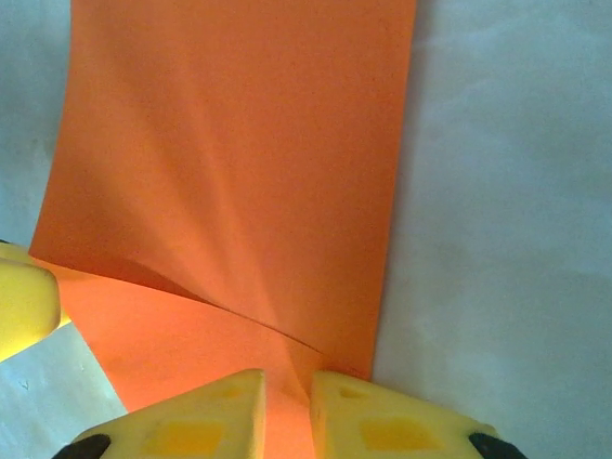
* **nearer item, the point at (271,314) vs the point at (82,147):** point at (271,314)
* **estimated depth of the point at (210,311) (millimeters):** 106
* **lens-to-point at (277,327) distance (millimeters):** 96
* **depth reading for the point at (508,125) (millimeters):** 67
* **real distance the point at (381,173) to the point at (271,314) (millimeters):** 41
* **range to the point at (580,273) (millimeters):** 66
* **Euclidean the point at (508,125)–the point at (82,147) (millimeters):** 110
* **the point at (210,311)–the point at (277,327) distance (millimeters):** 20
